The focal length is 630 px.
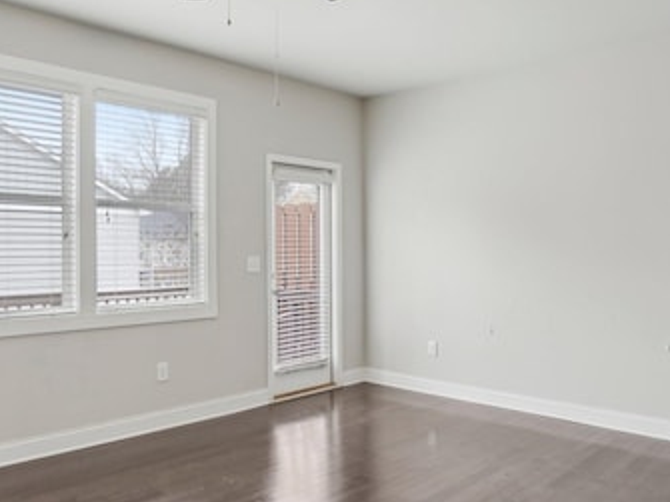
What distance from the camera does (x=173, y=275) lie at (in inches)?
187

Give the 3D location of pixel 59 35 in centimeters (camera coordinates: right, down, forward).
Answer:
(-179, -140, 408)

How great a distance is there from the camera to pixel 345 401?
5.43m

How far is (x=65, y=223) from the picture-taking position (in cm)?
413

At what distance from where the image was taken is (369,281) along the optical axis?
6244 millimetres

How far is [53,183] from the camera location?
4073 millimetres

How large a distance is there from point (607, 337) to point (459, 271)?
4.44 feet

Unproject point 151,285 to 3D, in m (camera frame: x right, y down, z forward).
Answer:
(-1.36, 0.25, 4.61)

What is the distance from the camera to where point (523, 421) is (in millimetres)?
4779

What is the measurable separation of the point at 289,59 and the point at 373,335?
2.76 m

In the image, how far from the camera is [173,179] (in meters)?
4.72

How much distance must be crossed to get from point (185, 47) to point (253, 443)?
114 inches

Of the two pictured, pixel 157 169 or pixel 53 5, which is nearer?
pixel 53 5

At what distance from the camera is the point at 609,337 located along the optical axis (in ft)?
15.2

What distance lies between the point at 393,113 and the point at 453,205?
3.69 feet

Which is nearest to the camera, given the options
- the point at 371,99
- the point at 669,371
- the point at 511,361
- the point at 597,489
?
the point at 597,489

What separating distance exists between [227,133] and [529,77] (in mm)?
2460

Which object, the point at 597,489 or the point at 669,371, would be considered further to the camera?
the point at 669,371

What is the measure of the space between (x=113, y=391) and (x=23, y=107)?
1957 mm

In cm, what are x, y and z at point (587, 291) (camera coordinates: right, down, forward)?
(190, 30, 474)

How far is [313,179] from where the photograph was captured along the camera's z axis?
5784mm

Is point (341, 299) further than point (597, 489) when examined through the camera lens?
Yes

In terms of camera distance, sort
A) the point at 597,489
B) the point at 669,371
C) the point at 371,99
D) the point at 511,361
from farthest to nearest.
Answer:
1. the point at 371,99
2. the point at 511,361
3. the point at 669,371
4. the point at 597,489
